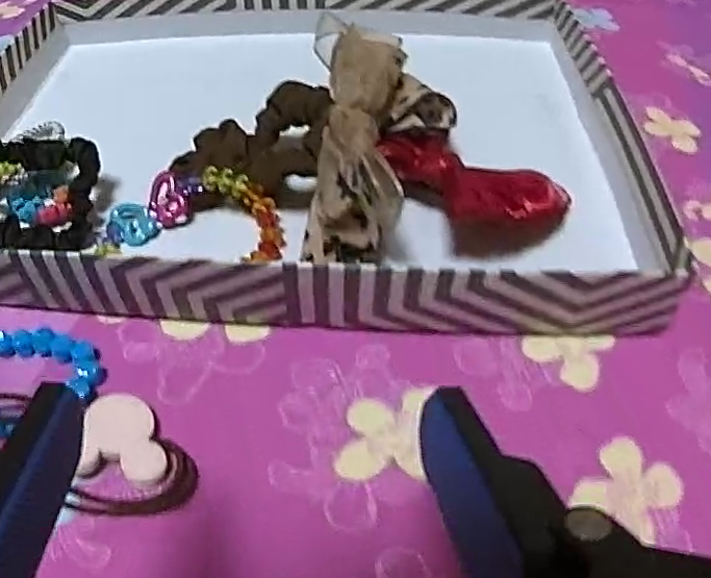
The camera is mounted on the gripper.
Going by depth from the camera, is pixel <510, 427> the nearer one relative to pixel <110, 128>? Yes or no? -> Yes.
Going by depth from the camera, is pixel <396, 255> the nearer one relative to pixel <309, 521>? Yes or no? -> No.
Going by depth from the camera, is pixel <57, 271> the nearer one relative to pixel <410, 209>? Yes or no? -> Yes.
